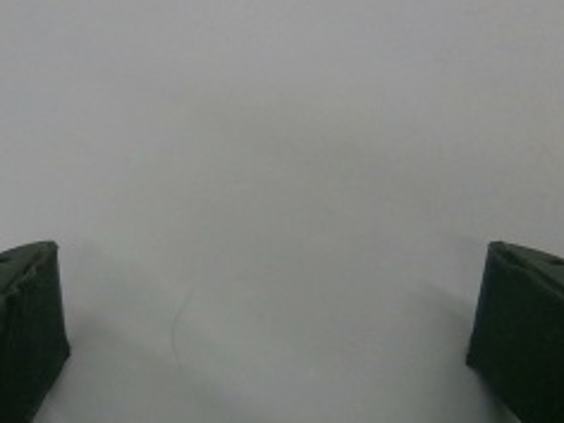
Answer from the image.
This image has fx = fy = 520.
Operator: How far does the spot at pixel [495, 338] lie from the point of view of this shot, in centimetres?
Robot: Approximately 10.2 cm.
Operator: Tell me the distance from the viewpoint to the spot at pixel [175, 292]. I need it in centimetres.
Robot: Roughly 12.9 cm from the viewpoint.
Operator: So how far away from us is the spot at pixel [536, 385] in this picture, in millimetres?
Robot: Around 92 mm.
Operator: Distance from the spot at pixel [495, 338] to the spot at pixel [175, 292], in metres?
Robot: My estimate is 0.072 m.
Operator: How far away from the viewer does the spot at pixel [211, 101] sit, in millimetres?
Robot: Roughly 149 mm.
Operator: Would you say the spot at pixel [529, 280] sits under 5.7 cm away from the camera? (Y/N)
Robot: N.
